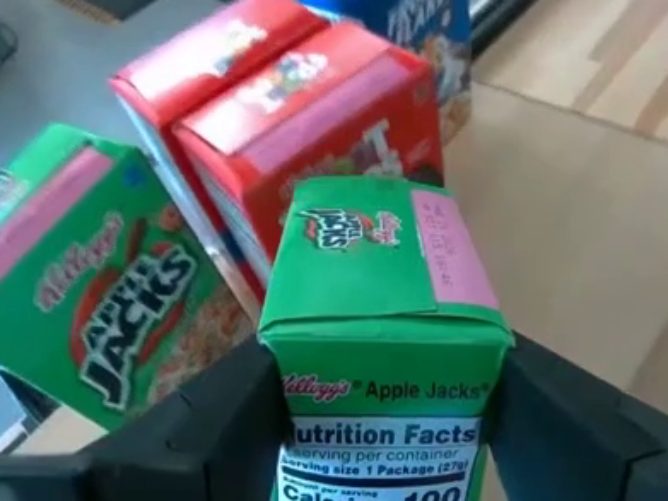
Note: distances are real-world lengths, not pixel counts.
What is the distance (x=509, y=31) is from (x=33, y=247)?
40.2 centimetres

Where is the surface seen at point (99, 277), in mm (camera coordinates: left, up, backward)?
(74, -9, -174)

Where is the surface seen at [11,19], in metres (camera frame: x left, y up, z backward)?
(1.630, 1.164, -2.791)

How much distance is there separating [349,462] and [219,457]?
0.04 m

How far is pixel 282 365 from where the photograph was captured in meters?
0.09

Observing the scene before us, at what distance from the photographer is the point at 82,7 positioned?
2.71m

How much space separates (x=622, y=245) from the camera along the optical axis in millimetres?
250

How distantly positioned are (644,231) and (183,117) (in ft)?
0.68

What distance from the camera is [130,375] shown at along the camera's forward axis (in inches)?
7.82

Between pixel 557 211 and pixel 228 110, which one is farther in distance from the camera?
pixel 557 211

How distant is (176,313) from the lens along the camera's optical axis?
8.26 inches

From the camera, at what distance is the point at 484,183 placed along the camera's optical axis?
28.9 cm

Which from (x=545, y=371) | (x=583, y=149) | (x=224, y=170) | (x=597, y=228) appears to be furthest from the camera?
(x=583, y=149)

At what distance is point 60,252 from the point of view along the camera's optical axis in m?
0.16

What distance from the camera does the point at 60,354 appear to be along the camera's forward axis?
171 millimetres

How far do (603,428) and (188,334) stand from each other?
7.03 inches

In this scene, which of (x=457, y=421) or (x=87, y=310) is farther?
(x=87, y=310)

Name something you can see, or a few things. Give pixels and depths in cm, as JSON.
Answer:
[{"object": "green cereal box", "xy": [376, 312], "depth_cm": 9.1}]
